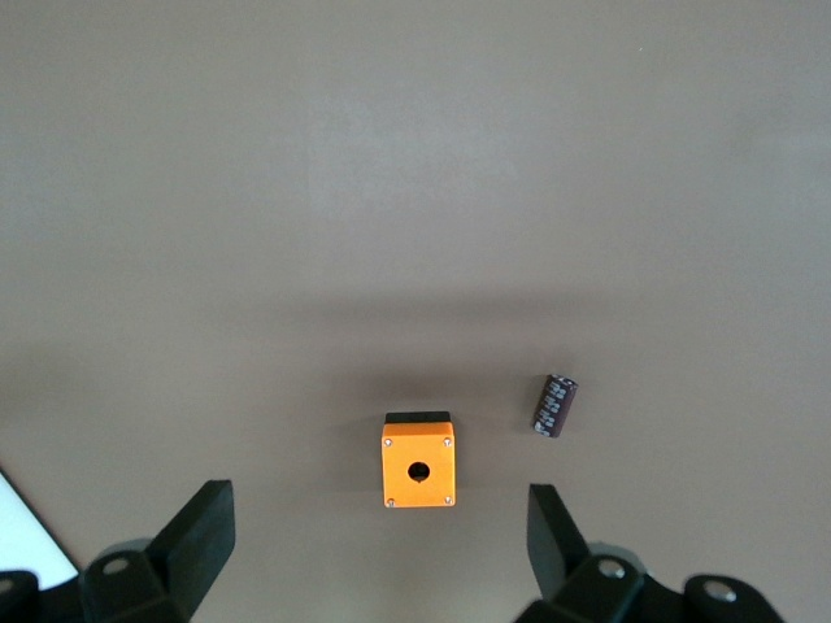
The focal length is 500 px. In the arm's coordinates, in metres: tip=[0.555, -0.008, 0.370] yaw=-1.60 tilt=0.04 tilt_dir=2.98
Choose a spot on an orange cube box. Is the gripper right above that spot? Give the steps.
Orange cube box: pixel (417, 440)
Where the gripper would land: (407, 313)
Gap right in the picture ~ 0.009 m
Gap up in the picture ~ -0.118 m
Picture right, in the arm's axes = (cos(yaw), sin(yaw)) = (cos(-1.60), sin(-1.60)) = (-0.029, -1.000)
Picture up, in the arm's axes = (-sin(yaw), cos(yaw)) = (1.000, -0.029)
Move = gap right * picture right + gap up * picture up = 0.009 * (-0.029, -1.000) + (-0.118) * (1.000, -0.029) = (-0.118, -0.006) m
Goal = tip + move = (0.555, -0.008) + (-0.118, -0.006) = (0.437, -0.014) m
Distance to move = sqrt((-0.118)**2 + (-0.006)**2) = 0.118 m
Lined up (within 0.02 m)? 0.118 >= 0.02, so no
